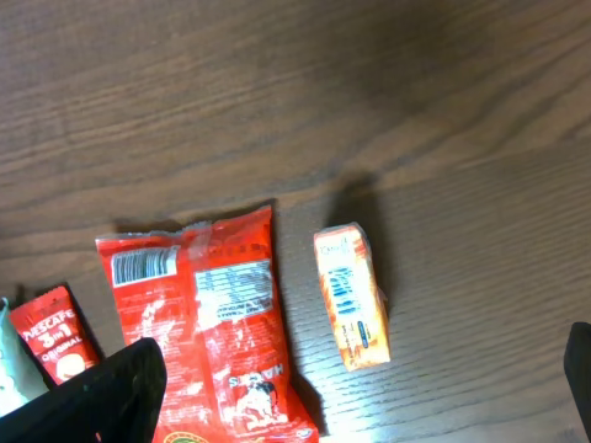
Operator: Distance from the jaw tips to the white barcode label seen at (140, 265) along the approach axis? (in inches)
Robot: 5.1 in or so.
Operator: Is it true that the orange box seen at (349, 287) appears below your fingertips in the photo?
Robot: No.
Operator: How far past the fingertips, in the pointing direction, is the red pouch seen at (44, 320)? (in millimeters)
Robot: I'd say 134 mm.
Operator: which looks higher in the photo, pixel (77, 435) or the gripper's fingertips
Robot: The gripper's fingertips are higher in the photo.
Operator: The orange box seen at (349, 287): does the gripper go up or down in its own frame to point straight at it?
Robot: In the gripper's frame, pointing straight at the orange box seen at (349, 287) requires the gripper to move down.
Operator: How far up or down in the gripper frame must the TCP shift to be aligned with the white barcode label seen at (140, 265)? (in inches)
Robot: The TCP, moving up or down in gripper coordinates to center on the white barcode label seen at (140, 265), needs to go 2.0 in down.
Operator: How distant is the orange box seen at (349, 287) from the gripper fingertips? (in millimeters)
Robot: Around 113 mm, I'd say.
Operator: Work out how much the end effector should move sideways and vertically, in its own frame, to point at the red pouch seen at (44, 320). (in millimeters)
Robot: The sideways and vertical offset from the gripper's axis to the red pouch seen at (44, 320) is 202 mm to the left and 95 mm down.
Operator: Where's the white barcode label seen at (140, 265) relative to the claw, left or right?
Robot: It's left for the white barcode label seen at (140, 265).
